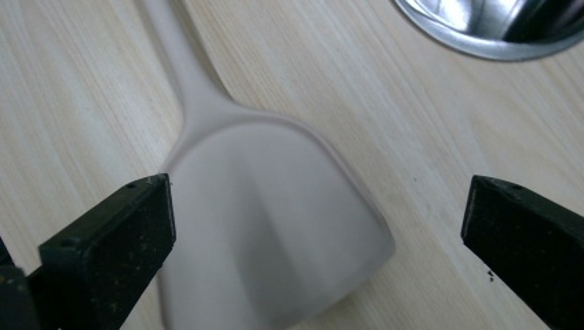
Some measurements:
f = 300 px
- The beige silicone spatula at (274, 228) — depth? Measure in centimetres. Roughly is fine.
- Estimated at 15 centimetres.
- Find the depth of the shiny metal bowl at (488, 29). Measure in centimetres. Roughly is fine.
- Roughly 16 centimetres from the viewpoint.
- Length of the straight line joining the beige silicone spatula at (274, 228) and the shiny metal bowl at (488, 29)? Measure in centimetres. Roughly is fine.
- Approximately 16 centimetres.
